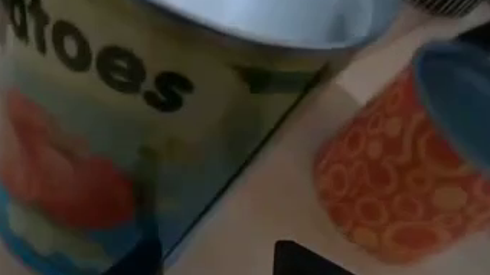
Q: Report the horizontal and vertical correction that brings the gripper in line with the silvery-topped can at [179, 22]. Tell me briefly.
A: Adjust 0.011 m left and 0.054 m up.
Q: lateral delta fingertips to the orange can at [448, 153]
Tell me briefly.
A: That's 0.068 m right.
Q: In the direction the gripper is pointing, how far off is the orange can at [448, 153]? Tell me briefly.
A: Something like 0.035 m.
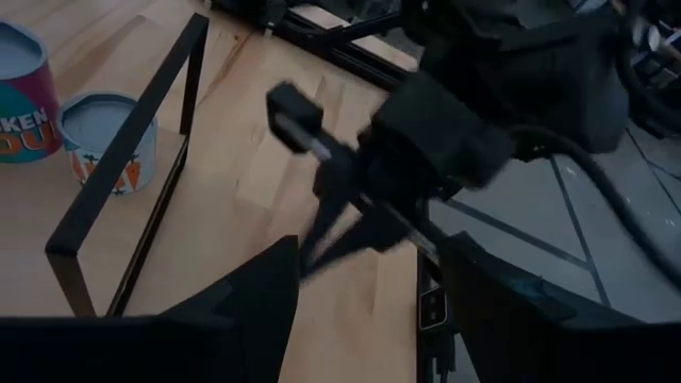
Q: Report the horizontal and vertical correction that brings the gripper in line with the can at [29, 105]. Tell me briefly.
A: Adjust 0.238 m left and 0.032 m up.
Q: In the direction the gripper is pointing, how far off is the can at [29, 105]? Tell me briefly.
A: Something like 0.156 m.
